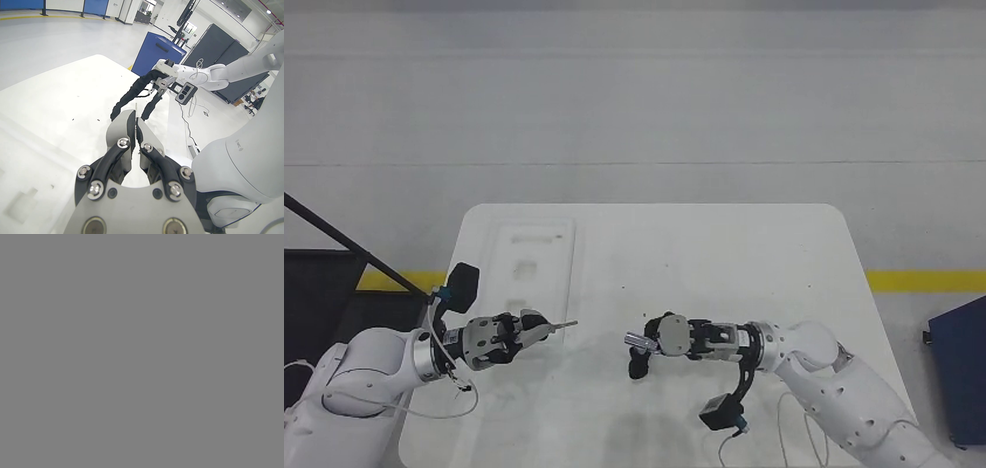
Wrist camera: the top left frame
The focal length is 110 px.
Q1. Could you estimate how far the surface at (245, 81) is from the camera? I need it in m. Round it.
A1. 3.3 m

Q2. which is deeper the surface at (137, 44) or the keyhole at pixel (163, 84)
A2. The surface at (137, 44)

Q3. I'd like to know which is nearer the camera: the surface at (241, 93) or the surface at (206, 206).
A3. The surface at (206, 206)

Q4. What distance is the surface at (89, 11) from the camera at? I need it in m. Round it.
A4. 3.2 m

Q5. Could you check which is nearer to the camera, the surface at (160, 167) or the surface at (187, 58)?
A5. The surface at (160, 167)

